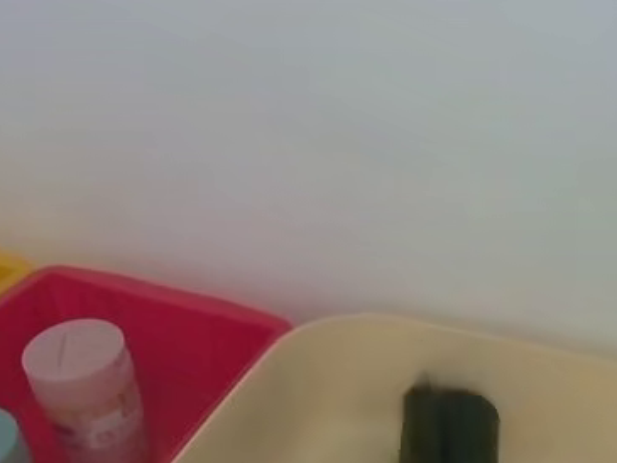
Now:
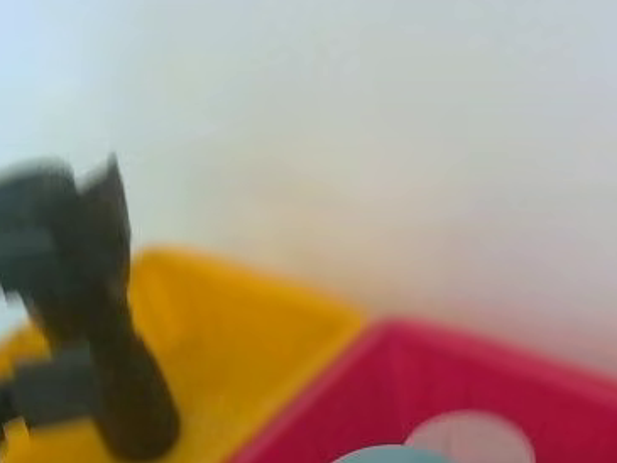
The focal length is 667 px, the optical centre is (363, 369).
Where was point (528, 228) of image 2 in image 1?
[141, 244]
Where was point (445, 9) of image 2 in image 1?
[48, 94]
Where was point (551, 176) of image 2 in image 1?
[144, 205]
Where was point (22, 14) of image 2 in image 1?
out of view
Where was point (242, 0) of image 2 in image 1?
out of view
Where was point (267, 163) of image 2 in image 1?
out of view
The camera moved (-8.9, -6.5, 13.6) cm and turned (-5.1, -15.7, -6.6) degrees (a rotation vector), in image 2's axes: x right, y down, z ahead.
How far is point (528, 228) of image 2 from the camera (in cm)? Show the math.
Match in image 1: (141, 244)
Lens distortion: small
With the camera's turn undone = (141, 244) rotated by (5.1, 15.7, 6.6) degrees = (347, 175)
Shift in x = 347 - 528 = -181 px
Pixels from centre = 347 - 363 = -16 px
Depth = (focal length * move right - pixels from centre * move ahead) / shift = (667 * (-8.9) - (-16) * 13.6) / (-181) = (-5936.3 - (-217.6)) / (-181) = -5718.7 / (-181) = 31.6 cm
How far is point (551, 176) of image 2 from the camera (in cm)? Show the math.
Match in image 1: (144, 205)
Lens distortion: small
With the camera's turn undone = (144, 205) rotated by (5.1, 15.7, 6.6) degrees = (354, 136)
Shift in x = 354 - 551 = -197 px
Pixels from centre = 354 - 363 = -9 px
Depth = (focal length * move right - pixels from centre * move ahead) / shift = (667 * (-8.9) - (-9) * 13.6) / (-197) = (-5936.3 - (-122.4)) / (-197) = -5813.9 / (-197) = 29.5 cm
